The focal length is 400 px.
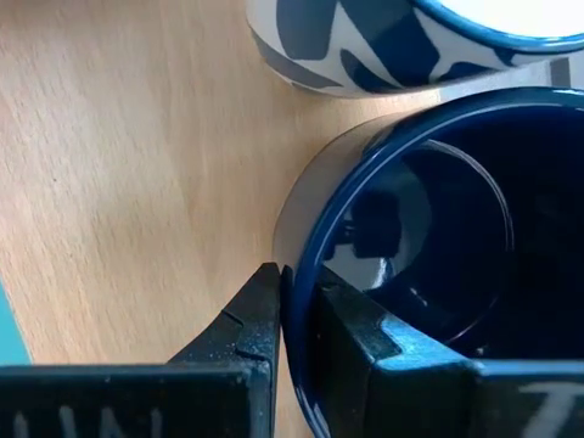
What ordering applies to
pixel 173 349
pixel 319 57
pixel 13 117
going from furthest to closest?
pixel 173 349 > pixel 13 117 > pixel 319 57

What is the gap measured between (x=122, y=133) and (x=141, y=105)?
0.013 m

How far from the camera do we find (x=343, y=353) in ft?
0.232

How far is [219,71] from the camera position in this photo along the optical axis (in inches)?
6.02

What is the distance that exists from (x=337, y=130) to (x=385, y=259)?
57 mm

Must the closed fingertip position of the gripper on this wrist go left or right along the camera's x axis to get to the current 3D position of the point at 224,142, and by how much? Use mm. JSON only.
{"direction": "left", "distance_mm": 31}

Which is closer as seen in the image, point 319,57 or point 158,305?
point 319,57

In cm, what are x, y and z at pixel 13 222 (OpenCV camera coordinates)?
(-10.7, 0.1, 14.3)

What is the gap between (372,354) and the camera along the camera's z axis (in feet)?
0.201

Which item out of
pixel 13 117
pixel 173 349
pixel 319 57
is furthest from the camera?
pixel 173 349

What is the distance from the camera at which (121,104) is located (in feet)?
0.480

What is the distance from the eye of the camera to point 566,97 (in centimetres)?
9.1

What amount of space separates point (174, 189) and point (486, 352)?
13.5cm

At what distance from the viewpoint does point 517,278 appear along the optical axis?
15.6cm

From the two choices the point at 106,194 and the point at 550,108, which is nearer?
the point at 550,108

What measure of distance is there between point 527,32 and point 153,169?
5.08 inches

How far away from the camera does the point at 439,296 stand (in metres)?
0.163

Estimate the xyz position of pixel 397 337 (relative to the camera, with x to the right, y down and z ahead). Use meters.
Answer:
(0.017, 0.020, 0.067)

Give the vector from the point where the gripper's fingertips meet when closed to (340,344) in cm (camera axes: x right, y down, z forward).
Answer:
(0.6, 0.4, -3.7)

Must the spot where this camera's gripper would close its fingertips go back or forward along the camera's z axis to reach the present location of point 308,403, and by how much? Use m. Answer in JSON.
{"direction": "back", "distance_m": 0.022}

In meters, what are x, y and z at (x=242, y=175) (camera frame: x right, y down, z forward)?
(-0.021, -0.018, 0.162)

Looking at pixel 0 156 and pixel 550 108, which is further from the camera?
pixel 0 156

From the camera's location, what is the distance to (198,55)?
0.150 m

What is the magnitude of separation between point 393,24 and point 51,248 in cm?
14.5

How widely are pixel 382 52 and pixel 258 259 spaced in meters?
0.112

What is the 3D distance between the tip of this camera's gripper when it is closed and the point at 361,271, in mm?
58

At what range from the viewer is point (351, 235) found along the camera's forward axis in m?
0.159
